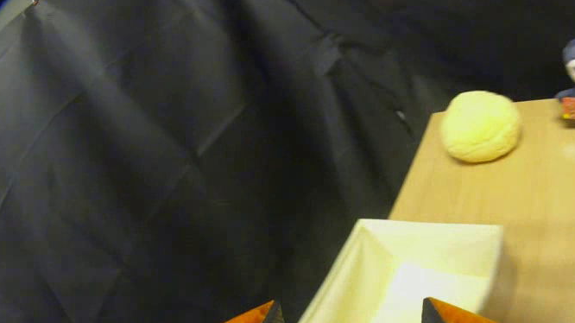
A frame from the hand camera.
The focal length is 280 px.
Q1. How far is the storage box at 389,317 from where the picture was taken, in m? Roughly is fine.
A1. Around 0.37 meters.

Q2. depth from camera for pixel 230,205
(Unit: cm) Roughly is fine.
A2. I'd estimate 74 centimeters.

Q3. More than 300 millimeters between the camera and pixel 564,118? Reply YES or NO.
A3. YES

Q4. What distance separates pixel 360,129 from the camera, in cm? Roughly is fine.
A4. 102 centimeters.

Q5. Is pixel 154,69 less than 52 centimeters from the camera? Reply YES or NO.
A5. NO

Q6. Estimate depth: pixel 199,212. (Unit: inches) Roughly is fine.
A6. That's 27 inches.

